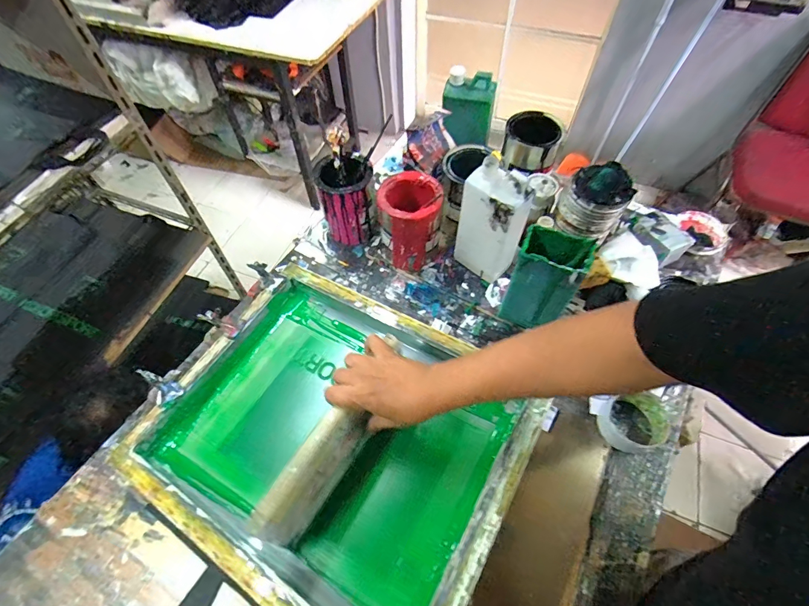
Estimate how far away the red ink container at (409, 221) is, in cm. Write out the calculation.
Opposite edges: (409, 170), (409, 272)
Actual size ≈ 18.9 cm
Size in the image = 272 - 170 = 102 px
Focal length ≈ 380 px
Distance = focal length × actual size / size in the image = 380 × 18.9 / 102 = 70.4 cm
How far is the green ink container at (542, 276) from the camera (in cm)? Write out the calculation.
Opposite edges: (561, 231), (525, 329)
Actual size ≈ 15.9 cm
Size in the image = √((561 - 525)² + (329 - 231)²) = 104 px
Distance = focal length × actual size / size in the image = 380 × 15.9 / 104 = 58.1 cm
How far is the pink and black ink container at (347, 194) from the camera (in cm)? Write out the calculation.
Opposite edges: (345, 155), (352, 247)
Actual size ≈ 18.1 cm
Size in the image = √((352 - 345)² + (247 - 155)²) = 92 px
Distance = focal length × actual size / size in the image = 380 × 18.1 / 92 = 74.8 cm
